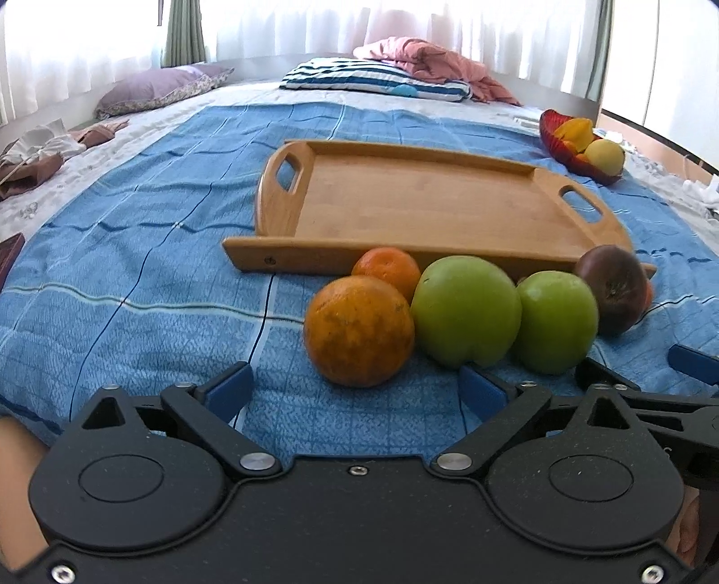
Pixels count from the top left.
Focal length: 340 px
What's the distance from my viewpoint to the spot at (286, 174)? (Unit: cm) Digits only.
34.7
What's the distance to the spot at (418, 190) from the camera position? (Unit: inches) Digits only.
13.3
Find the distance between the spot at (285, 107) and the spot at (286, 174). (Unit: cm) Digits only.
39.8
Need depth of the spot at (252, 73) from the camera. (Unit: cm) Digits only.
146.4
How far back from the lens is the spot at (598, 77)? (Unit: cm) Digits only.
127.1
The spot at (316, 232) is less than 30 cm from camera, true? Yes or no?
yes
